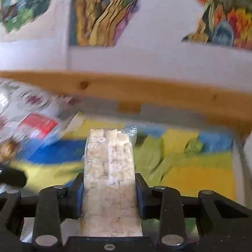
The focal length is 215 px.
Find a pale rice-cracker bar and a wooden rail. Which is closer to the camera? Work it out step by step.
Pale rice-cracker bar: pixel (110, 170), depth ≈ 13.2 cm
Wooden rail: pixel (136, 92), depth ≈ 44.8 cm
Depths: 13.2 < 44.8
Answer: pale rice-cracker bar
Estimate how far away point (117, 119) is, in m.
0.465
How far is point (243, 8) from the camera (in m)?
0.356
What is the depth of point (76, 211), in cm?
9.3
